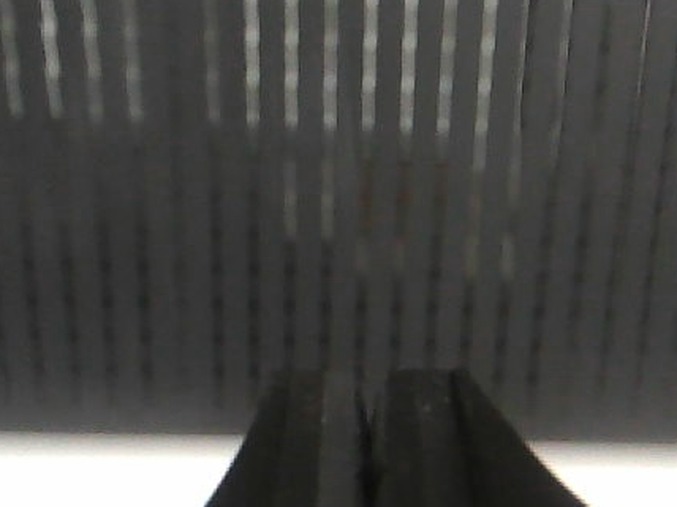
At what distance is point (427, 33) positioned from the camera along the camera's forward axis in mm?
316

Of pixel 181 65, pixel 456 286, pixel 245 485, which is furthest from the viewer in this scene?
pixel 456 286

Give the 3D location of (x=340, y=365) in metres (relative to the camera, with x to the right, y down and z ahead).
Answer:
(0.001, 0.052, 0.364)

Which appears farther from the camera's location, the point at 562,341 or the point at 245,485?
the point at 562,341

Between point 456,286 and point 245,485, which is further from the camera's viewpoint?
point 456,286

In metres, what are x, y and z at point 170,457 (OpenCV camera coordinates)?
(-0.079, 0.096, 0.377)

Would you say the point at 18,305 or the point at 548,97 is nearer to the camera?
the point at 548,97

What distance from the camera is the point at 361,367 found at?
36.4 centimetres

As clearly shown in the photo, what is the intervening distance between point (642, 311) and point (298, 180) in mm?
167

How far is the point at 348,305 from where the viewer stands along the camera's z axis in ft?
1.164

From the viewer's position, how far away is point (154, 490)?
36.7 cm

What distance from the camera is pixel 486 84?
12.68 inches

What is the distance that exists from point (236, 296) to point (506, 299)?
0.122 m

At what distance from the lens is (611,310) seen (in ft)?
1.159

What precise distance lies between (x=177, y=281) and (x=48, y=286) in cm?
5.7

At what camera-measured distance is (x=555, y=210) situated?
33.9cm

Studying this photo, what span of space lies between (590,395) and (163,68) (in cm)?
24.3

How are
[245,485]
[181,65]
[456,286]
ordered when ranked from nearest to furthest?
[245,485] → [181,65] → [456,286]

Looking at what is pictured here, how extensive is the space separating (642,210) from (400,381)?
26.7 cm

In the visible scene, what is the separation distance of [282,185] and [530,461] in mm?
261

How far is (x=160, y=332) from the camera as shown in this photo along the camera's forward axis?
360mm

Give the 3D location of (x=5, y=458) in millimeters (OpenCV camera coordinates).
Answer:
(-154, 95, 377)

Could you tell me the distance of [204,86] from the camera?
0.325 m
